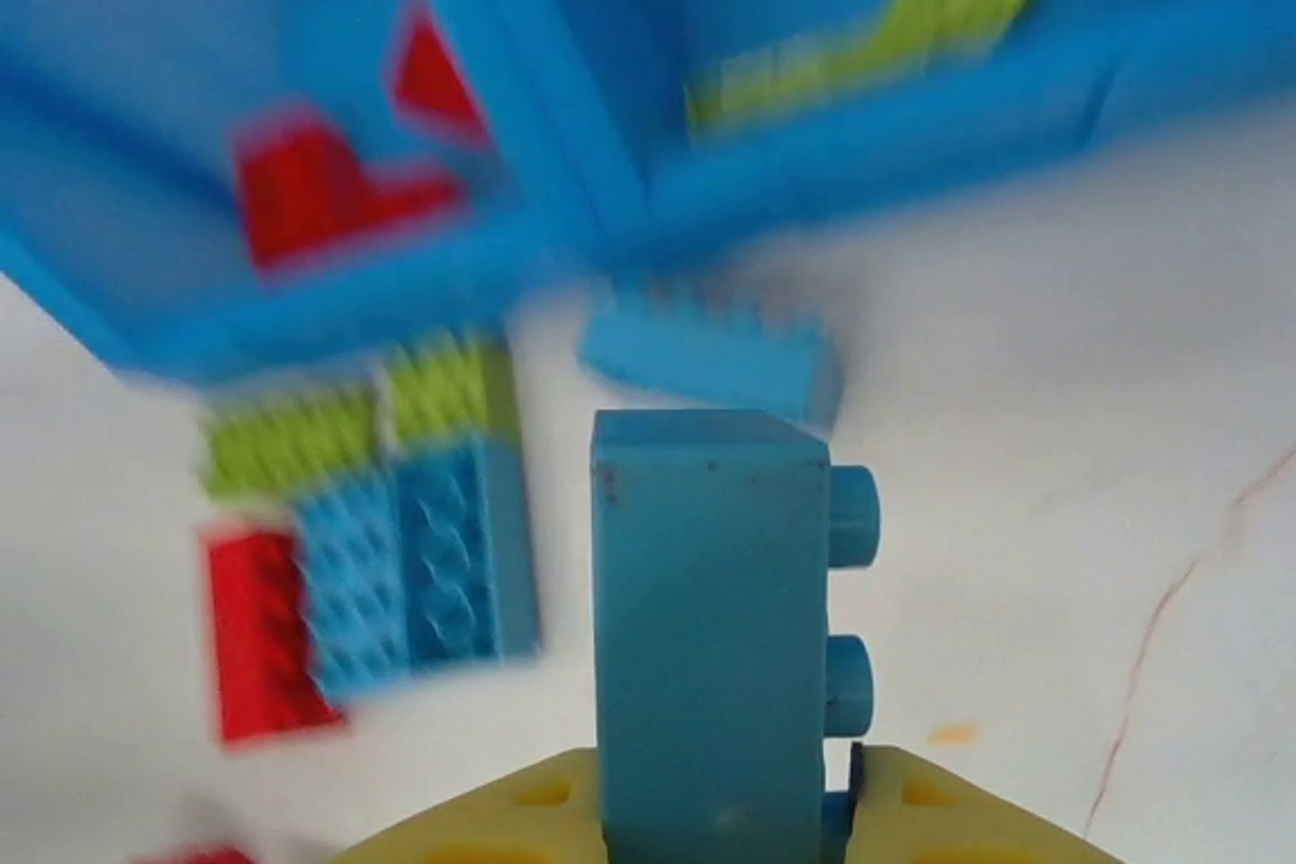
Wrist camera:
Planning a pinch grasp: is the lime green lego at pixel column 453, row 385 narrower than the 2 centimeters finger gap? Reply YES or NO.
NO
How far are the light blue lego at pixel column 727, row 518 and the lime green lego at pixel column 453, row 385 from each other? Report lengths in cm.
20.1 centimeters
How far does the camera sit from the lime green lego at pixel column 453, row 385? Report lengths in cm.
25.3 centimeters
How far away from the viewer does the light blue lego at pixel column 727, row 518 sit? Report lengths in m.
0.069 meters
